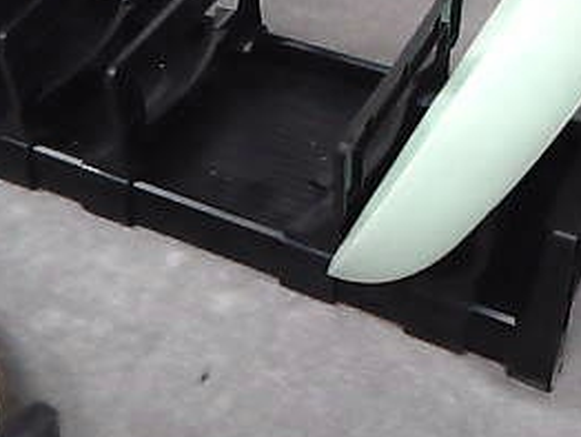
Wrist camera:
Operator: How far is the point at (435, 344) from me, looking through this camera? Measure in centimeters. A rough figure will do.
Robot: 35 cm
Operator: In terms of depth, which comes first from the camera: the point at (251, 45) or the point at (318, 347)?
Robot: the point at (318, 347)
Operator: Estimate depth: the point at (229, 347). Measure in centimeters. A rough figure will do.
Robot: 36 cm
